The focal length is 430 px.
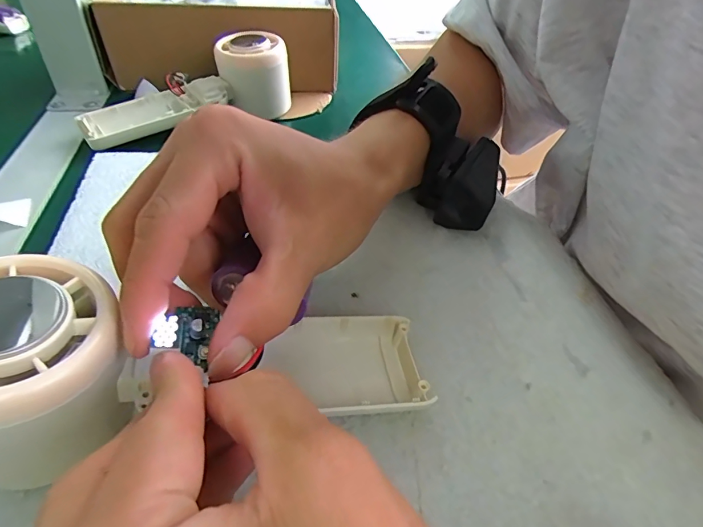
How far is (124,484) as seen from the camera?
0.251ft

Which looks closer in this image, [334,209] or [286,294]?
[286,294]

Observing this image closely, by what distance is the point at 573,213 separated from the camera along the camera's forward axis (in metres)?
0.260

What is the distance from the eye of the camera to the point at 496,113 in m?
0.309

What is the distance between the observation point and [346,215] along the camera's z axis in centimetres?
16.6

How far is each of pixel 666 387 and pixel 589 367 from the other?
3.4cm

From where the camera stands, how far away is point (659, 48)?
0.175 metres

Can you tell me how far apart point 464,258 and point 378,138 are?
8.4cm

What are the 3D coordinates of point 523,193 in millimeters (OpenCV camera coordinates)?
(135, -55, 339)

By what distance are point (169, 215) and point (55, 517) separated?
0.077 metres

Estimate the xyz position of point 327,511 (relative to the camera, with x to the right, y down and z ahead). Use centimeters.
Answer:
(-0.4, 4.5, 7.8)

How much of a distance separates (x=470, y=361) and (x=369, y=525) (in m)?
0.125

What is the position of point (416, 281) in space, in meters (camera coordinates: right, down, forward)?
(0.034, 0.010, 0.229)

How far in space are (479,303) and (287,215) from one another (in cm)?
11.6

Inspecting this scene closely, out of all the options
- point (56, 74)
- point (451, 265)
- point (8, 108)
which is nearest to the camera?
point (451, 265)

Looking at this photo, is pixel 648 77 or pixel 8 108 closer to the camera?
pixel 648 77

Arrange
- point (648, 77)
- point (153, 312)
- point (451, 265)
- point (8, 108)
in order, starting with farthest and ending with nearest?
point (8, 108) > point (451, 265) > point (648, 77) > point (153, 312)

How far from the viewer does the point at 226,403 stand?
0.105m

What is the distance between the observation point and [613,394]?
0.600 ft

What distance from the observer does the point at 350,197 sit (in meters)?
0.169

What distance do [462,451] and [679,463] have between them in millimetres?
83

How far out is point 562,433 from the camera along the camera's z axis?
169mm
